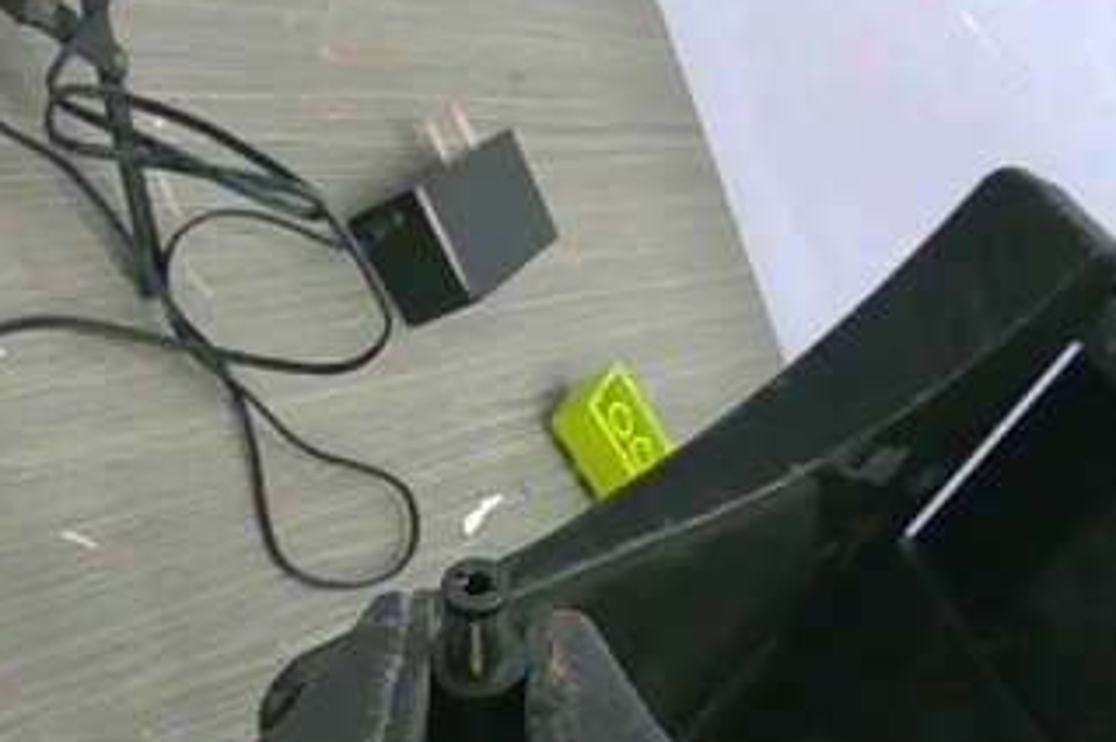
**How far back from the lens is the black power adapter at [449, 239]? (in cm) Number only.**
49.3

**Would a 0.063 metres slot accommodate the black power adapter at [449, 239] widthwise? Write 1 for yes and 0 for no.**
1

